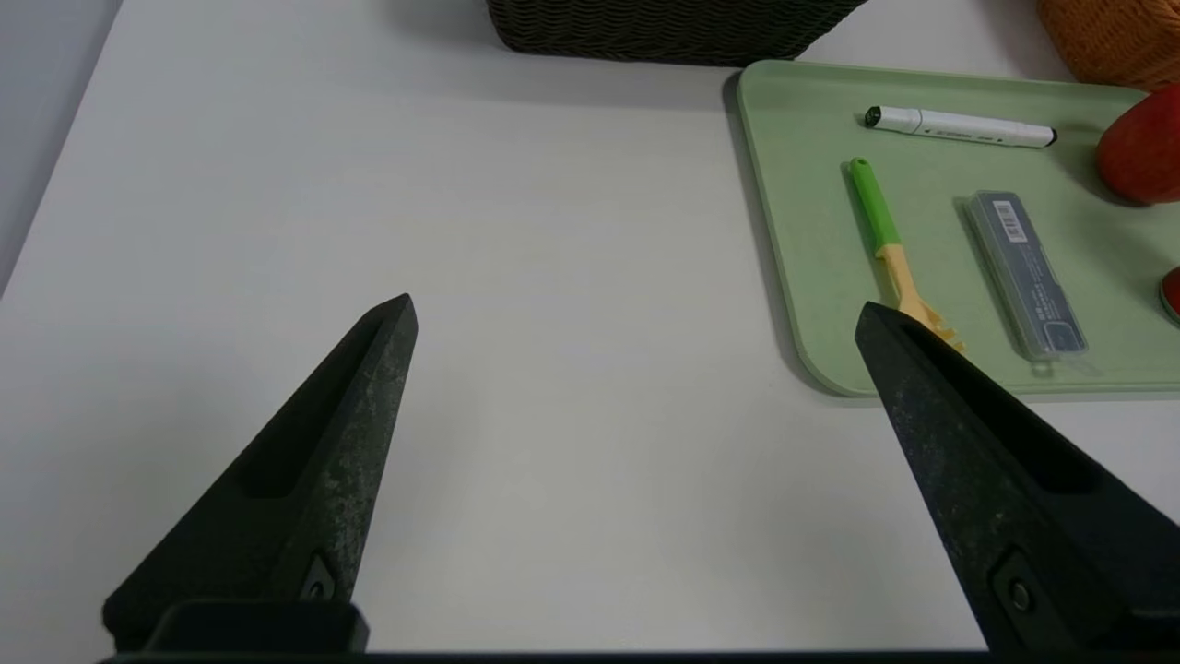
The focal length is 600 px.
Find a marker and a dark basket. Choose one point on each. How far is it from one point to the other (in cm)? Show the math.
Marker: at (911, 121), depth: about 43.4 cm
Dark basket: at (731, 33), depth: about 41.2 cm
Offset in the image plane: about 14.8 cm
Depth offset = 43.4 - 41.2 = 2.2 cm
Total distance = sqrt(offset in the image plane^2 + depth offset^2) = sqrt(14.8^2 + 2.2^2) = 15.0 cm
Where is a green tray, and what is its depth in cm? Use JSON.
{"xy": [1112, 241], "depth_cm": 42.7}
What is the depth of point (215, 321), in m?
0.31
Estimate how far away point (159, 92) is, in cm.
37.2
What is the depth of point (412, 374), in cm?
31.4
